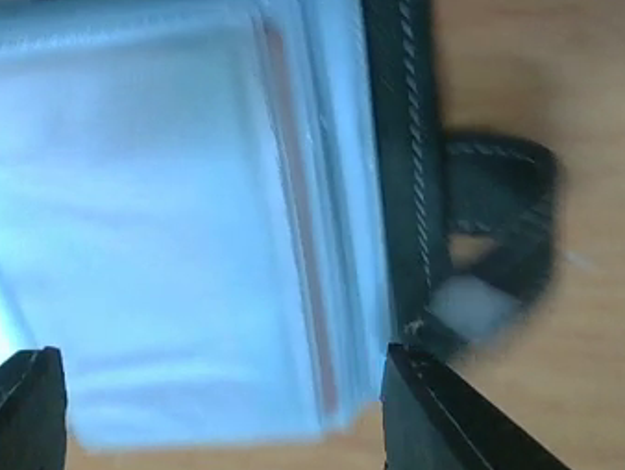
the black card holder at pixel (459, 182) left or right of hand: right
